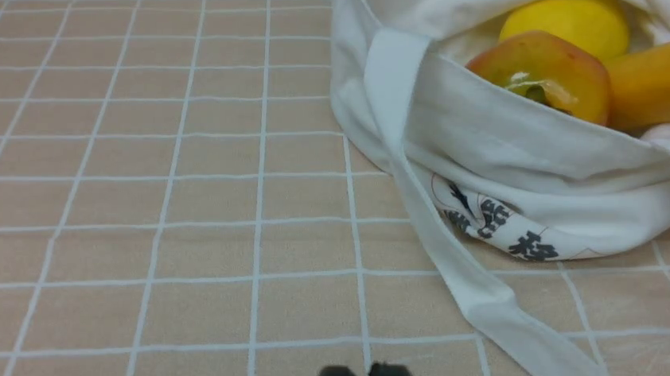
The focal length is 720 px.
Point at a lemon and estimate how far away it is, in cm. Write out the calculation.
Pixel: (578, 13)
Edge pixels: (516, 8), (629, 29)
Size in pixels = √((629 - 516)² + (29 - 8)²) = 115 px
Actual size ≈ 6.4 cm
Depth = focal length · actual size / size in pixels = 720 · 6.4 / 115 = 40.1 cm
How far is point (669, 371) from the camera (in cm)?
29.6
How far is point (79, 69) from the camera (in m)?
0.468
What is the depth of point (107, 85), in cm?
45.3
